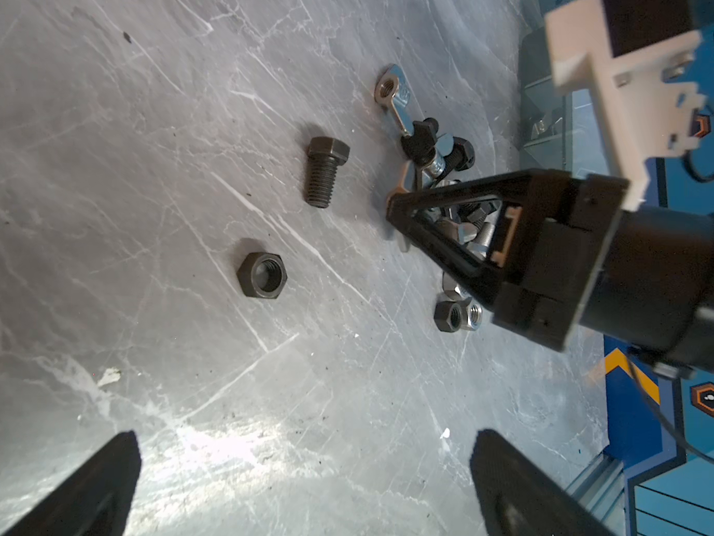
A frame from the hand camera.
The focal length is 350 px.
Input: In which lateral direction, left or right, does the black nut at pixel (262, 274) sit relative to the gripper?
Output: Left.
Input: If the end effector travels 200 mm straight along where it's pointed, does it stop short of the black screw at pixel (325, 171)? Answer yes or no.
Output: No.
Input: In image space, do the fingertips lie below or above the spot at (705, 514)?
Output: Above.
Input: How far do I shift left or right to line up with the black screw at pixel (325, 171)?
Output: 12 mm to the right.
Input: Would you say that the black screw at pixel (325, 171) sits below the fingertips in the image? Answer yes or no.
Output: No.
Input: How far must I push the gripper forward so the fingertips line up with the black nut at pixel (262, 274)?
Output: 91 mm.
